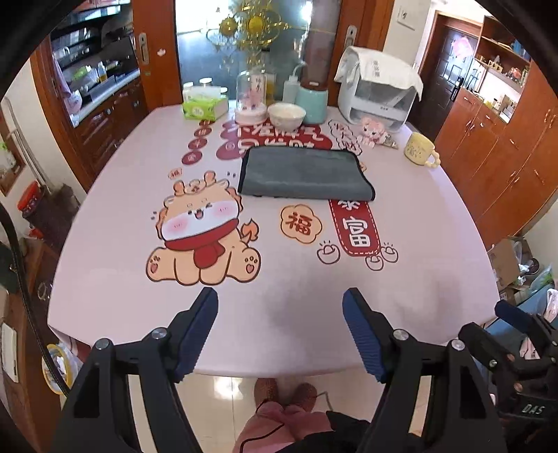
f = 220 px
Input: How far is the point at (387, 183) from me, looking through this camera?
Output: Approx. 50.6 centimeters
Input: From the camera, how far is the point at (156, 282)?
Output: Approx. 32.1 centimeters
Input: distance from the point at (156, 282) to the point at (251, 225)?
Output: Approx. 20.2 centimeters
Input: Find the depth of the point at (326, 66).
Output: Approx. 62.7 centimeters
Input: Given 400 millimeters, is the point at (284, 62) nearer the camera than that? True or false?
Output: False
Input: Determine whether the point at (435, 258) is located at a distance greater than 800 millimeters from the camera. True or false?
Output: False
